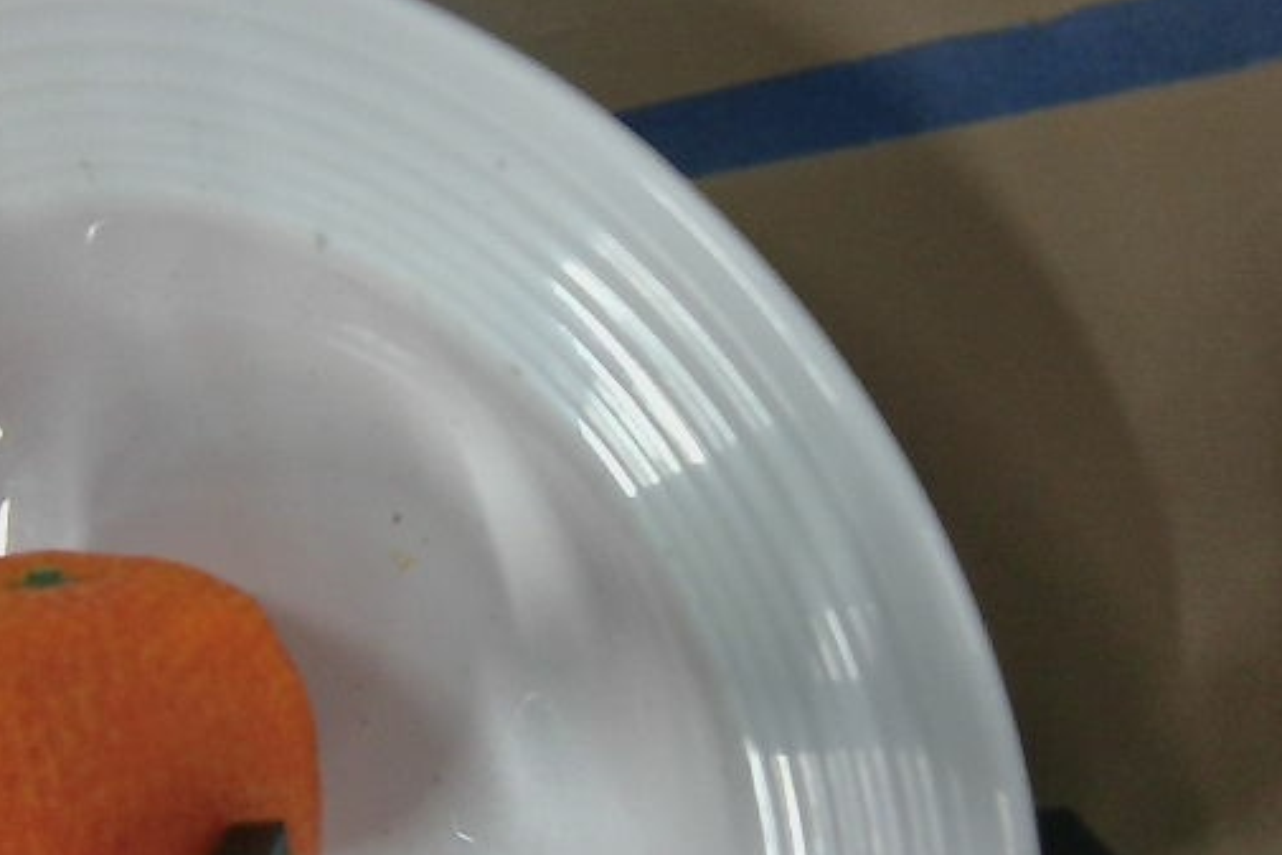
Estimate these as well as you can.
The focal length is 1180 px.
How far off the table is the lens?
The camera is at 144 millimetres.
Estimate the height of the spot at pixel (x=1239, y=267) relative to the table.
It's 0 millimetres up.
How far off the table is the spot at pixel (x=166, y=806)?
It's 47 millimetres up.
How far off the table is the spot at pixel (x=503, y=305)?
It's 29 millimetres up.
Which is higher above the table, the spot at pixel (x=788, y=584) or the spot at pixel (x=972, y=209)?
It's the spot at pixel (x=788, y=584).
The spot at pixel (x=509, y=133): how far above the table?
It's 32 millimetres up.
